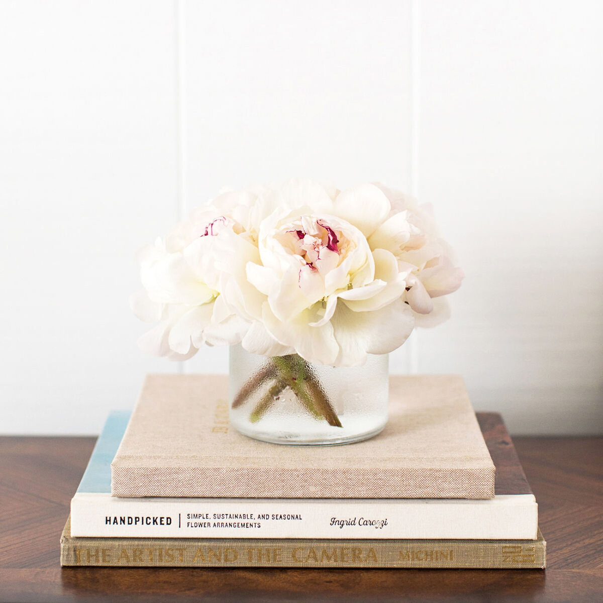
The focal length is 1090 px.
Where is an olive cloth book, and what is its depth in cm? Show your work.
Position in the image: (303, 551)
Opposite edges: (61, 551), (545, 555)
Size in the image = sqrt((545 - 61)^2 + (555 - 551)^2) = 484 px
Physical size ≈ 27.0 cm
Depth = focal length * physical size / size in the image = 1090 * 27.0 / 484 = 60.8 cm
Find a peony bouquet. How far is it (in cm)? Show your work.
Position in the image: (298, 278)
Opposite edges: (131, 300), (459, 269)
Size in the image = sqrt((459 - 131)^2 + (300 - 269)^2) = 329 px
Physical size ≈ 18.1 cm
Depth = focal length * physical size / size in the image = 1090 * 18.1 / 329 = 60.0 cm
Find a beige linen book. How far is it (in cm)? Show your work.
Position in the image: (253, 468)
Opposite edges: (120, 446), (488, 453)
Size in the image = sqrt((488 - 120)^2 + (453 - 446)^2) = 368 px
Physical size ≈ 20.9 cm
Depth = focal length * physical size / size in the image = 1090 * 20.9 / 368 = 61.9 cm
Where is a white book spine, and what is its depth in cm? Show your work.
Position in the image: (302, 518)
Opposite edges: (71, 518), (534, 518)
Size in the image = 534 - 71 = 463 px
Physical size ≈ 25.7 cm
Depth = focal length * physical size / size in the image = 1090 * 25.7 / 463 = 60.5 cm
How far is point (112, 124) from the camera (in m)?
0.844
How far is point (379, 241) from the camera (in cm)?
60.7
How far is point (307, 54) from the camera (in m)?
0.833
